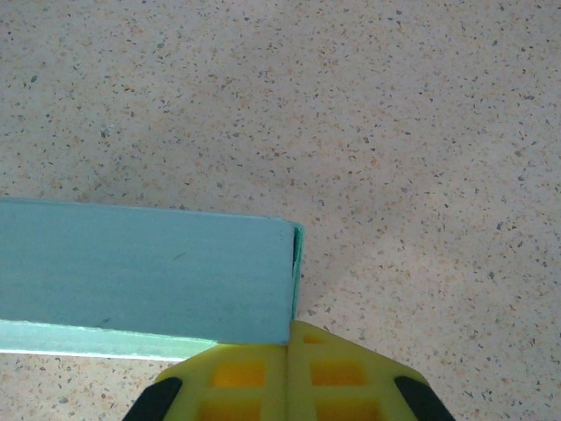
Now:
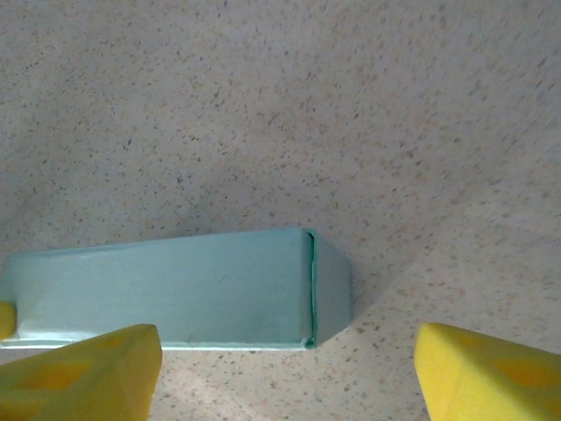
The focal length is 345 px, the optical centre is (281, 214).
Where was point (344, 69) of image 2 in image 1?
[307, 48]
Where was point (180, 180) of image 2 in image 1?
[105, 134]
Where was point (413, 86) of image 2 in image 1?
[371, 77]
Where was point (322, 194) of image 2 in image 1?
[277, 169]
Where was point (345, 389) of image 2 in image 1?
hidden
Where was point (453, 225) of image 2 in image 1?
[402, 211]
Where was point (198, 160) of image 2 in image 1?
[132, 114]
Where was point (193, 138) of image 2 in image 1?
[127, 88]
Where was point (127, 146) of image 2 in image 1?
[30, 83]
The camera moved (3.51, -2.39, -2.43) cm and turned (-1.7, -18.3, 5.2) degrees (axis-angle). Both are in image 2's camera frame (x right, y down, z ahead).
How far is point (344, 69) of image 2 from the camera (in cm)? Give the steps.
In image 1: (307, 48)
Lens distortion: small
With the camera's turn undone = (307, 48) rotated by (1.7, 18.3, -5.2) degrees = (408, 15)
Shift in x = 408 − 344 = 64 px
Pixels from centre = 408 − 281 = 127 px
Depth = (focal length × move right − pixels from centre × move ahead) ÷ shift = (345 × 3.51 − 127 × (-2.43)) ÷ 64 = (1210.95 − (-308.61)) ÷ 64 = 1519.56 ÷ 64 = 23.7 cm
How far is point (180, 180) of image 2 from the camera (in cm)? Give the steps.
In image 1: (105, 134)
Lens distortion: small
With the camera's turn undone = (105, 134) rotated by (1.7, 18.3, -5.2) degrees = (221, 142)
Shift in x = 221 − 180 = 41 px
Pixels from centre = 221 − 281 = -60 px
Depth = (focal length × move right − pixels from centre × move ahead) ÷ shift = (345 × 3.51 − (-60) × (-2.43)) ÷ 41 = (1210.95 − 145.8) ÷ 41 = 1065.15 ÷ 41 = 26.0 cm
